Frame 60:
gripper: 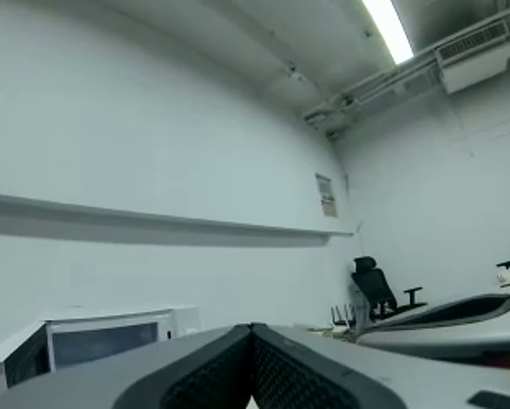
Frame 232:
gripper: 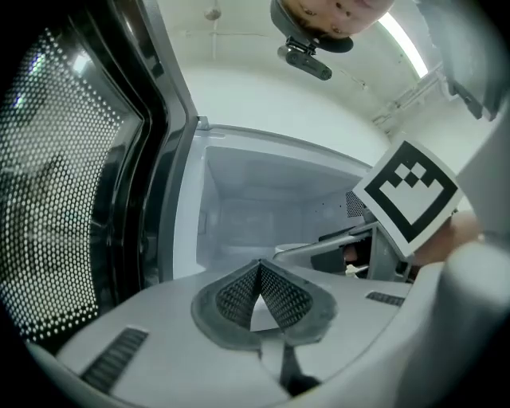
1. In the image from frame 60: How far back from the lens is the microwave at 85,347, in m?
Roughly 0.46 meters.
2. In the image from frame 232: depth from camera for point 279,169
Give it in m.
It's about 0.17 meters away.
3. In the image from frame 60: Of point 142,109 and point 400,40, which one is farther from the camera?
That's point 400,40.
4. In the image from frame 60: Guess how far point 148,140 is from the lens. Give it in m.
1.39 meters or so.
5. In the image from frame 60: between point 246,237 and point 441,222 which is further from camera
Point 441,222, I'd say.
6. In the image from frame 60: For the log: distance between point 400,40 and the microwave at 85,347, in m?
Roughly 2.63 meters in a straight line.
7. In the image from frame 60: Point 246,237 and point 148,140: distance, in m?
1.04 meters
